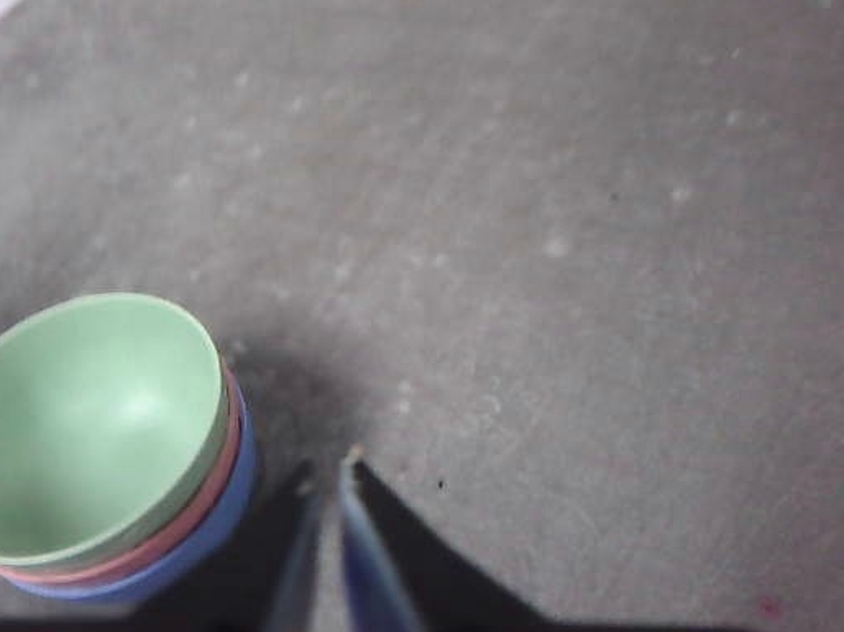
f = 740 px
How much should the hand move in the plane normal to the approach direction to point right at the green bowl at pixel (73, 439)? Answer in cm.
Go 15.0 cm left and 14.1 cm down.
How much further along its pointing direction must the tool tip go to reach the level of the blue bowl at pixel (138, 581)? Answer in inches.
6.4 in from the fingertips.
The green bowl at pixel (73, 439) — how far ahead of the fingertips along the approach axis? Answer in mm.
267 mm forward.
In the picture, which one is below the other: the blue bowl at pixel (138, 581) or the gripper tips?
In the picture, the blue bowl at pixel (138, 581) is below the gripper tips.
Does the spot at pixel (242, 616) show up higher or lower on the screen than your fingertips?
The spot at pixel (242, 616) is lower in the picture.
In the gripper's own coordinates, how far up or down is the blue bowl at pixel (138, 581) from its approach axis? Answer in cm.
You'd move 15.9 cm down.
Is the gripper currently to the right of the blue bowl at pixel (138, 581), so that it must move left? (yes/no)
Yes.
